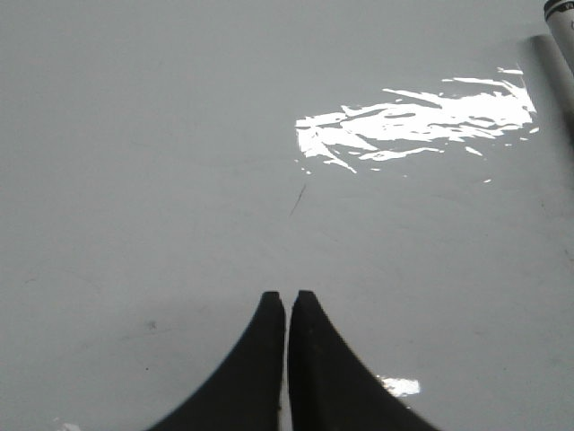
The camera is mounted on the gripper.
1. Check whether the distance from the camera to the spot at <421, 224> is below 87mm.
No
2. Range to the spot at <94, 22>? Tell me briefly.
About 258mm from the camera.
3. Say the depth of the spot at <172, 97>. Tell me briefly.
It's 238mm away.
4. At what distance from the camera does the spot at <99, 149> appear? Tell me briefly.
The depth is 227mm.
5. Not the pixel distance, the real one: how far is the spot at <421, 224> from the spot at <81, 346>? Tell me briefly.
My estimate is 159mm.
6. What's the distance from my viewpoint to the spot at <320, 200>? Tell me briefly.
That's 212mm.
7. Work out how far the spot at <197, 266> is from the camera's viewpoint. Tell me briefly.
Somewhere near 200mm.
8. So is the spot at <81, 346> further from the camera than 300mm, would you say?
No
